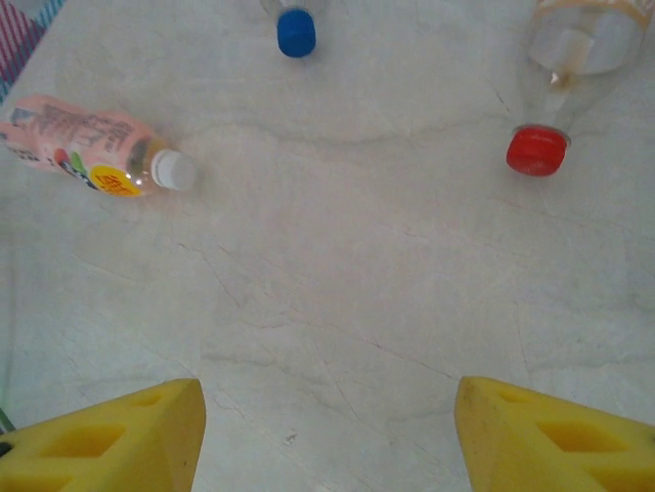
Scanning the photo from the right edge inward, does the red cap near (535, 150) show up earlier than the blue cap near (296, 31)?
yes

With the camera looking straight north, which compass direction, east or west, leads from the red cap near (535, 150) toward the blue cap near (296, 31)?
west

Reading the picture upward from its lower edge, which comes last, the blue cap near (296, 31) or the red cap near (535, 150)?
the blue cap

